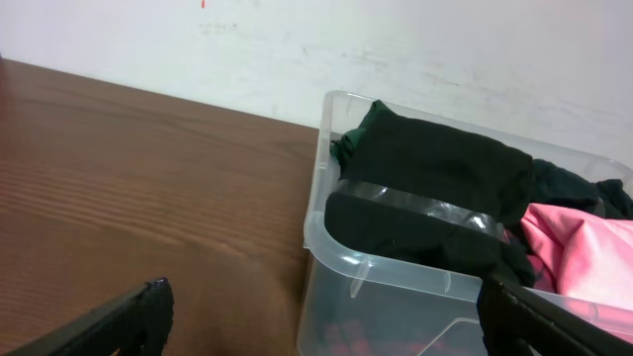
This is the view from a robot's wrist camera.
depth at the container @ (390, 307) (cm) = 18.3
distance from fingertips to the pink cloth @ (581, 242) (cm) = 23.0
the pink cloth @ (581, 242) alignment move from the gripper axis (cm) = right by 18.8; down by 6.9
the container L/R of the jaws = right
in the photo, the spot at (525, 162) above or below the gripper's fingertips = above
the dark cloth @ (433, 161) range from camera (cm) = 23.2
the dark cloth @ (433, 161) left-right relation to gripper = right
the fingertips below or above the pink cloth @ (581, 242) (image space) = below
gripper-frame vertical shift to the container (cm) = down by 7.4
